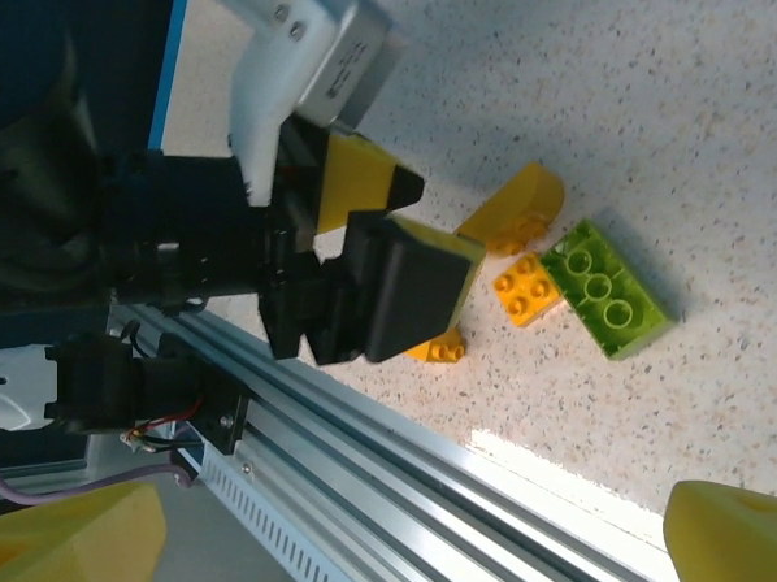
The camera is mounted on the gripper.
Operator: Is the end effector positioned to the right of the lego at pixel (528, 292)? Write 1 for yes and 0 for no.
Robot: 0
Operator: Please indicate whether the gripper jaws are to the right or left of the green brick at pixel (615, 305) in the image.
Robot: left
